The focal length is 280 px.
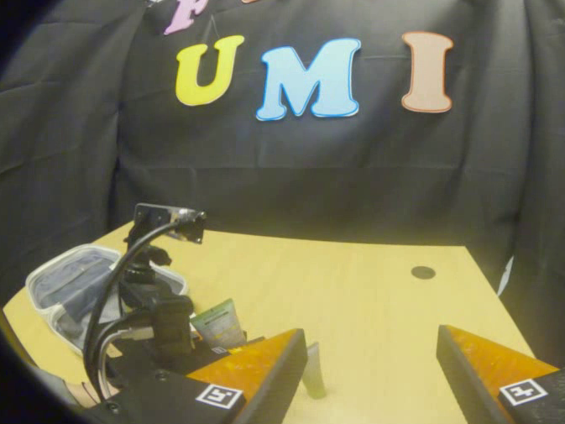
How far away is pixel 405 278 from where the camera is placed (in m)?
0.50

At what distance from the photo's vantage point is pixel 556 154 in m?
0.39

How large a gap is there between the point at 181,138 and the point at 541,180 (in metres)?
1.24

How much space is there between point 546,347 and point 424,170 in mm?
714

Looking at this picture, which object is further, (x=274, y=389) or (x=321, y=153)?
(x=321, y=153)

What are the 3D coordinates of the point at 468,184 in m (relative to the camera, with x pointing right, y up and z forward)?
(0.526, 0.093, 0.631)

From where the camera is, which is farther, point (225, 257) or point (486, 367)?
point (225, 257)

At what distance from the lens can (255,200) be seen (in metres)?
0.93

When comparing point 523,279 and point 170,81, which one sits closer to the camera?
point 523,279

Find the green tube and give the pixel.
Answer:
[219,323]

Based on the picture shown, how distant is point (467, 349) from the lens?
0.296 feet

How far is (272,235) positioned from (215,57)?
817 millimetres

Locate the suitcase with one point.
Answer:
(64,285)

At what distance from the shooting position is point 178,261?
667mm

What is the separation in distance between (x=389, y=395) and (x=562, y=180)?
671 millimetres

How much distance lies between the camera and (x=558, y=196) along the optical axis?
0.39 m

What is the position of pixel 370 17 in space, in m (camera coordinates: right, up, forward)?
(0.215, 0.730, 0.630)

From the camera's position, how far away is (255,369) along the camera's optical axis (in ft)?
0.35

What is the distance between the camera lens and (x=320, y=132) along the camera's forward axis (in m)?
0.79
